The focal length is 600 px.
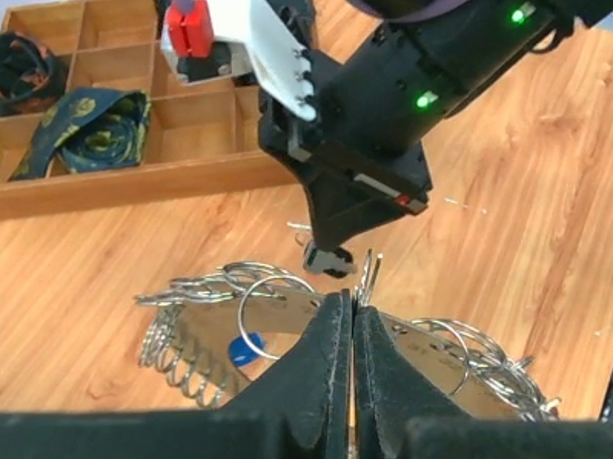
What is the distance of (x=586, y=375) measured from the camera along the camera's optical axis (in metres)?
0.458

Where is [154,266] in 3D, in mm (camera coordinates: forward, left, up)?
(558, 137, -34)

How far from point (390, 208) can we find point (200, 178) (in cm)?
26.7

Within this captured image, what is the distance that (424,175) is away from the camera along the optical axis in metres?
0.323

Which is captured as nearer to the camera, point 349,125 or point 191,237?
point 349,125

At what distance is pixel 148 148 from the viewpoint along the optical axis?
1.917 ft

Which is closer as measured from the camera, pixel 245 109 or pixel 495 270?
pixel 495 270

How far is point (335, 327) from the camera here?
0.119 metres

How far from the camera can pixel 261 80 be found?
0.920 feet

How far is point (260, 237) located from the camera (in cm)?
56.1

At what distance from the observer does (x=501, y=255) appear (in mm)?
522

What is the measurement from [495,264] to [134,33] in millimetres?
487

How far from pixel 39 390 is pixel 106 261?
0.124 m

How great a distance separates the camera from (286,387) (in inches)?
3.53

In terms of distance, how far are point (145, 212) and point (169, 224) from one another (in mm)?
30

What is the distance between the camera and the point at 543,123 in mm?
595

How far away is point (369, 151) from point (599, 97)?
42.2cm

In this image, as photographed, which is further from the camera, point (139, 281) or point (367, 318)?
point (139, 281)

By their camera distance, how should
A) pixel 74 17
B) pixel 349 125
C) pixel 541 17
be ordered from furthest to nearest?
pixel 74 17 → pixel 349 125 → pixel 541 17

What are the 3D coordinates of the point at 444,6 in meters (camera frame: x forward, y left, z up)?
(0.246, -0.057, 0.092)

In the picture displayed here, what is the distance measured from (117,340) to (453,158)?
352 mm

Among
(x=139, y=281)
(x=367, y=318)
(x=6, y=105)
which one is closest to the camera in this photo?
(x=367, y=318)

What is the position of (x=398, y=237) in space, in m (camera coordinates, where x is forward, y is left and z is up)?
(0.544, -0.084, -0.007)
